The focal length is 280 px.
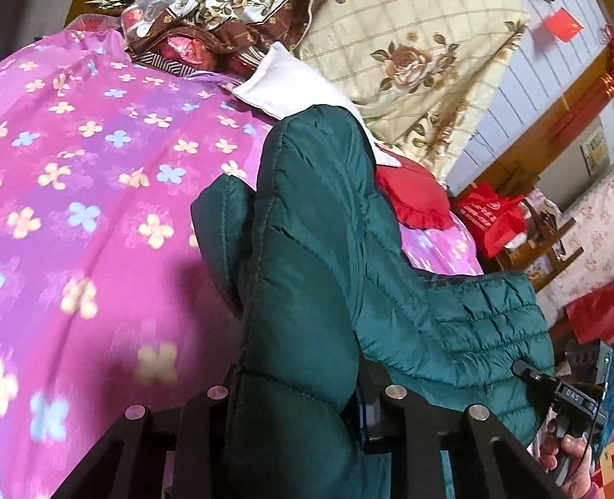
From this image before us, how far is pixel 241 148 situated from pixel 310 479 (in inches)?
18.30

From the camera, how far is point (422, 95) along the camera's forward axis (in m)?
0.858

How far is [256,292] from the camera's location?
0.086 m

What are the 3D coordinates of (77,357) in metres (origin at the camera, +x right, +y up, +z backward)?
(-0.173, -0.077, -0.144)

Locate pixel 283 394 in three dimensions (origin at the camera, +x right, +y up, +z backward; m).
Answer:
(-0.007, -0.038, -0.067)

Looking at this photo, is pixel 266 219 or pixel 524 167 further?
pixel 524 167

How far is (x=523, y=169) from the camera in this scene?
1131mm

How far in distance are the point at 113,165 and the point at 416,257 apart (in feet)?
1.873

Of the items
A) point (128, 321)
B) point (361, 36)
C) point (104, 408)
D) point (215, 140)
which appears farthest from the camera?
point (361, 36)

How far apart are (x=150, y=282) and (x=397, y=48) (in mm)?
968

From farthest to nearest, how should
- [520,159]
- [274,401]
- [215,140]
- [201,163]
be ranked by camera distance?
1. [520,159]
2. [215,140]
3. [201,163]
4. [274,401]

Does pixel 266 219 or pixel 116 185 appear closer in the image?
pixel 266 219

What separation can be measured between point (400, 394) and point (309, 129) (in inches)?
5.04

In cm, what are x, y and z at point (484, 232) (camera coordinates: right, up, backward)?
(81.5, 9.0, -109.2)

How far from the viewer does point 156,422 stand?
0.061 metres

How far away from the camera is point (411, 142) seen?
3.008 ft

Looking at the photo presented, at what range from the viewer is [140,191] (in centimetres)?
27.1

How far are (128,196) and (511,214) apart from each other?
143.1 cm

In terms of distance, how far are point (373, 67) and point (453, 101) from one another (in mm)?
314

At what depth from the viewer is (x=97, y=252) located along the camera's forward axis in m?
0.203

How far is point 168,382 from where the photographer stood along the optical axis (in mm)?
179

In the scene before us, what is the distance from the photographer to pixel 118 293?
0.643ft

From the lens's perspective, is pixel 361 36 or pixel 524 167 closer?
pixel 361 36
